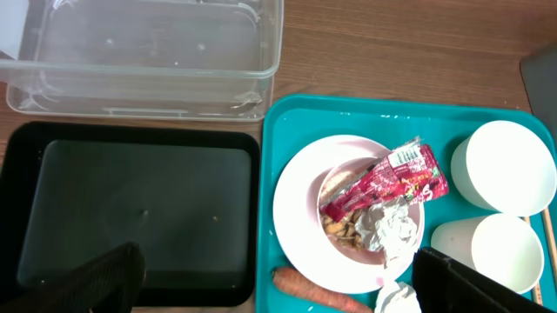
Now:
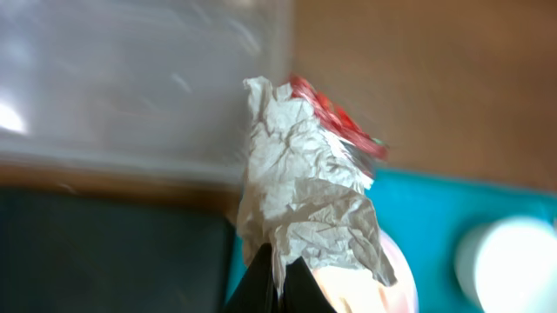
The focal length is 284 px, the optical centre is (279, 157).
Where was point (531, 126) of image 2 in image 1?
[484, 52]
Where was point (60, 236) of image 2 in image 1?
[100, 172]
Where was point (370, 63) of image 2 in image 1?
[343, 16]
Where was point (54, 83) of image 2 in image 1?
[89, 52]
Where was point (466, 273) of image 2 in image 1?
[456, 166]
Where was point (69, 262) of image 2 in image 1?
[109, 193]
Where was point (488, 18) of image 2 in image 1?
out of view
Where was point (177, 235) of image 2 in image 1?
[201, 162]
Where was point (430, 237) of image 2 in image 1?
hidden
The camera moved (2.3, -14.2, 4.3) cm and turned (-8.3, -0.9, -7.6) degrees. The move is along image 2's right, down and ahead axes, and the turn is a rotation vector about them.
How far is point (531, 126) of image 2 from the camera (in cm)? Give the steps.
Match in image 1: (484, 52)
Lens distortion: small
With the camera's turn undone = (484, 52) rotated by (8.3, 0.9, 7.6) degrees = (520, 32)
Shift in y = 32 − 126 = -94 px
Pixels from centre = 32 − 157 = -125 px
Depth = (focal length × move down − pixels from centre × move ahead) ÷ shift = (284 × (-14.2) − (-125) × 4.3) ÷ (-94) = (-4032.8 − (-537.5)) ÷ (-94) = -3495.3 ÷ (-94) = 37.2 cm
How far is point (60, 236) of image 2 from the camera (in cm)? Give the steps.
Match in image 1: (100, 172)
Lens distortion: small
With the camera's turn undone = (100, 172) rotated by (8.3, 0.9, 7.6) degrees = (107, 107)
Shift in y = 107 − 236 = -129 px
Pixels from centre = 107 − 157 = -50 px
Depth = (focal length × move down − pixels from centre × move ahead) ÷ shift = (284 × (-14.2) − (-50) × 4.3) ÷ (-129) = (-4032.8 − (-215)) ÷ (-129) = -3817.8 ÷ (-129) = 29.6 cm
